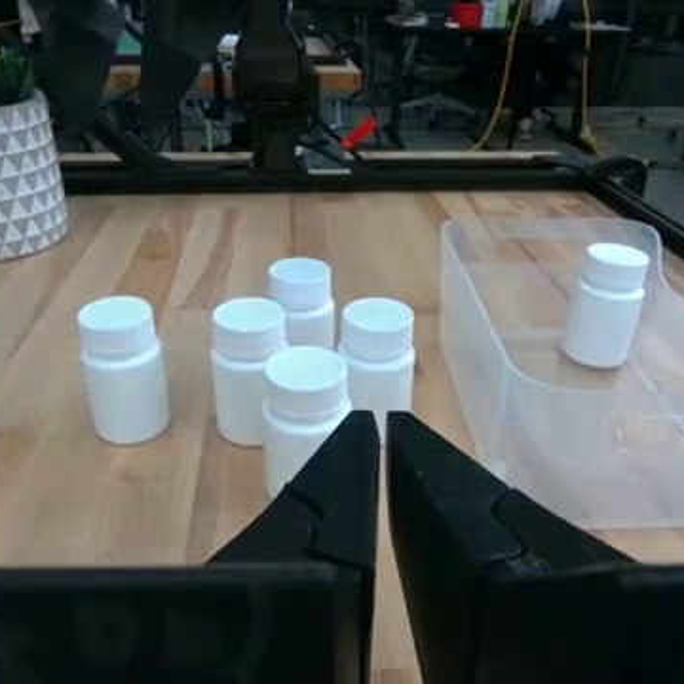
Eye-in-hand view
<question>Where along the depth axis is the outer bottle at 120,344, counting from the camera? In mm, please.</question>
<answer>Depth: 299 mm.</answer>
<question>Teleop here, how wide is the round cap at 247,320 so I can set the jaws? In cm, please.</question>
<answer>About 3.4 cm.</answer>
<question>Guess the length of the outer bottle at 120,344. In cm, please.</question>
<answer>7.8 cm or so.</answer>
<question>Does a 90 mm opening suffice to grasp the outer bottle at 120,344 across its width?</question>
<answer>yes</answer>
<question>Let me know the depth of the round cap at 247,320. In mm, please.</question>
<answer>Around 302 mm.</answer>
